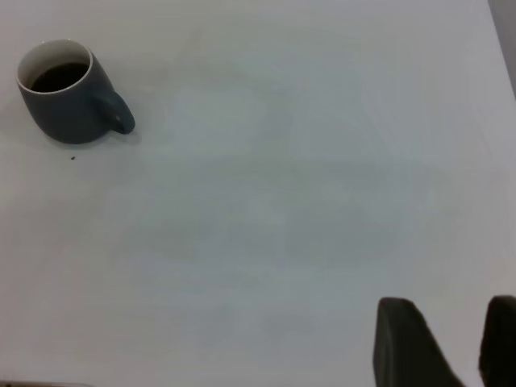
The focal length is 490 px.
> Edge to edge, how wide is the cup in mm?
That'd be about 97 mm.
